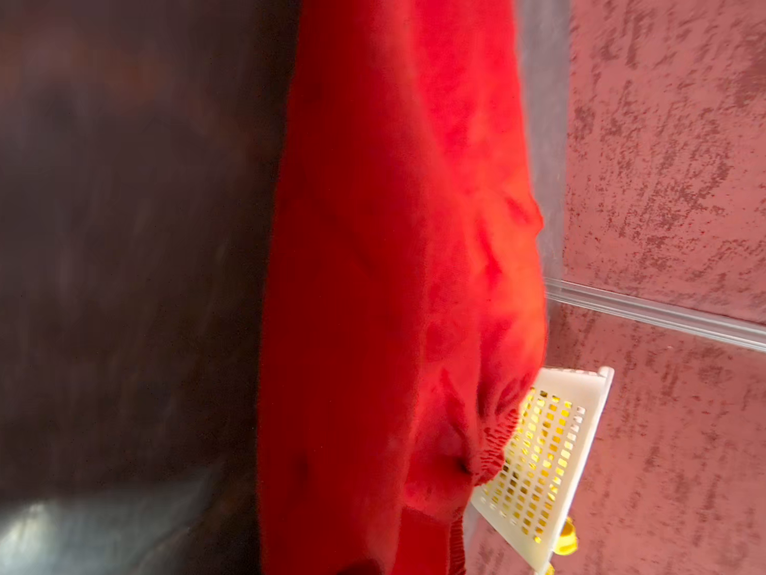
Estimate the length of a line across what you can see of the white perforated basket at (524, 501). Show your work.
True span ≈ 22.1 cm
Edges: (507, 541), (568, 369)
Span in pixels = √((568 − 507)² + (541 − 369)²) = 182 px
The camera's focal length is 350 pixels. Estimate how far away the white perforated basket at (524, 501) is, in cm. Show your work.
Distance = focal length × true span ÷ span in pixels = 350 × 22.1 ÷ 182 = 42.5 cm
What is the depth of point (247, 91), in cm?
8.1
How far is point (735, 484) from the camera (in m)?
0.569
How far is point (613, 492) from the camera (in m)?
0.638
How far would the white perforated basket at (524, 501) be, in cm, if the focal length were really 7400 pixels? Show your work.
Distance = focal length × true span ÷ span in pixels = 7400 × 22.1 ÷ 182 = 898.6 cm
